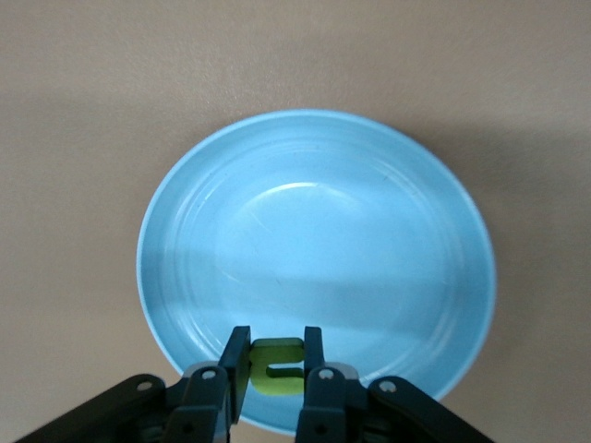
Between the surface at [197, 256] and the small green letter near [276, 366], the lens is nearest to the small green letter near [276, 366].
